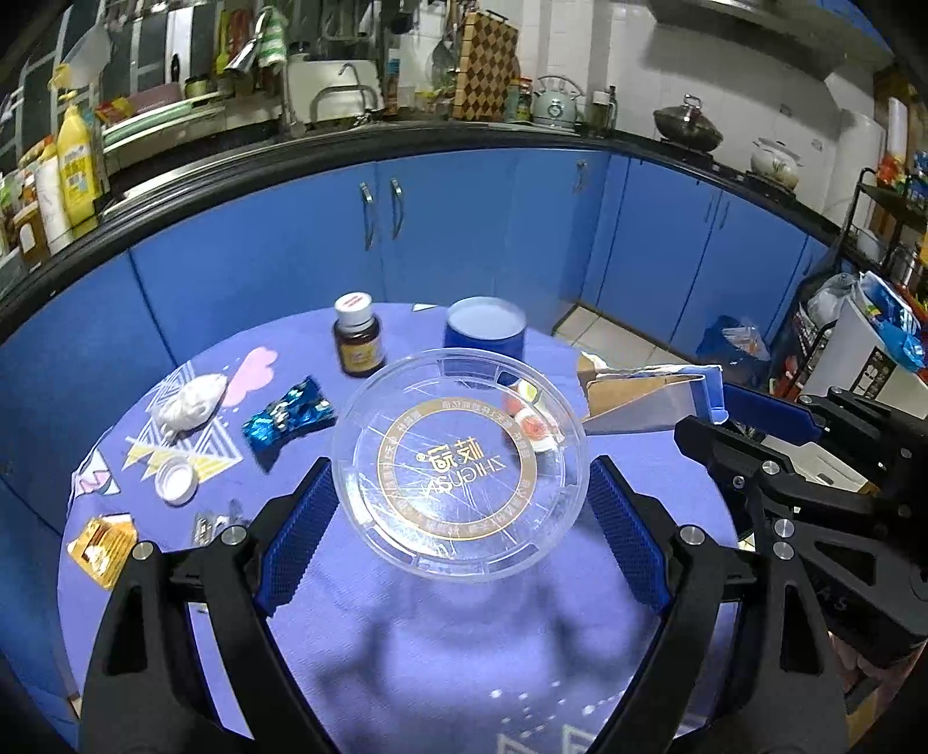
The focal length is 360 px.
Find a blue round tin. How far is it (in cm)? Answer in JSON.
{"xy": [486, 328], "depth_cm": 29.6}
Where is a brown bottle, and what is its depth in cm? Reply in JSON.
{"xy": [357, 343], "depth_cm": 29.4}
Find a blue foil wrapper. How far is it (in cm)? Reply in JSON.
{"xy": [287, 415], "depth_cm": 24.9}
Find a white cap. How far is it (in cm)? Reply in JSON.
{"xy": [176, 479], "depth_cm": 20.7}
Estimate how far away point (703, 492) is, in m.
0.232
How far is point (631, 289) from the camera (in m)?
1.352
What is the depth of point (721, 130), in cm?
102.0
